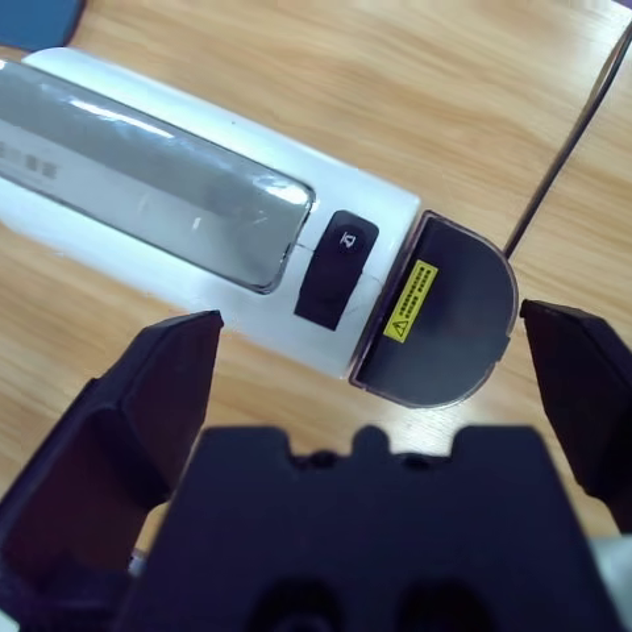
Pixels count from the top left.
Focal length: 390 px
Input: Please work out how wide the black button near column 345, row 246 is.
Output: 2.0 centimetres
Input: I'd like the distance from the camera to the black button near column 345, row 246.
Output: 15.9 centimetres
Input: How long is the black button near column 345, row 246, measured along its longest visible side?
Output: 4.7 centimetres
